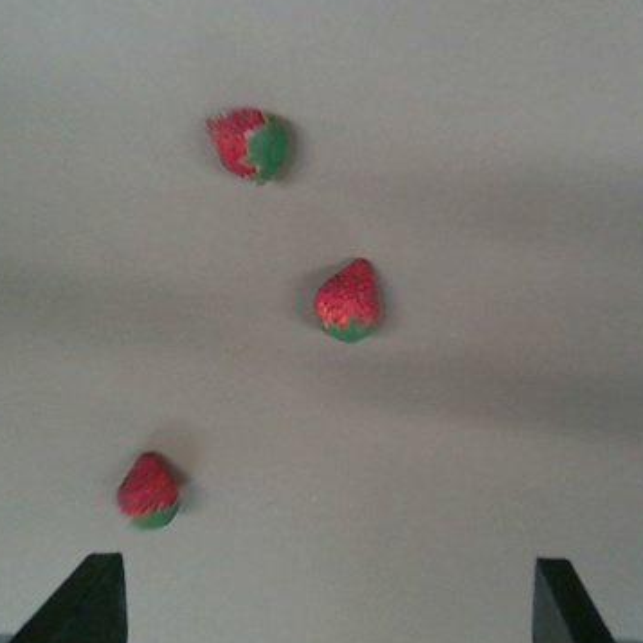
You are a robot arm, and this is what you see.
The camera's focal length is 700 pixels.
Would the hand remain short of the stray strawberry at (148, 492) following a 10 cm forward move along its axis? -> yes
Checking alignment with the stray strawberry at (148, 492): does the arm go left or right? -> left
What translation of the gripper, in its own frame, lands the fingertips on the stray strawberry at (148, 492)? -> left: 11.2 cm, down: 5.6 cm, forward: 20.2 cm
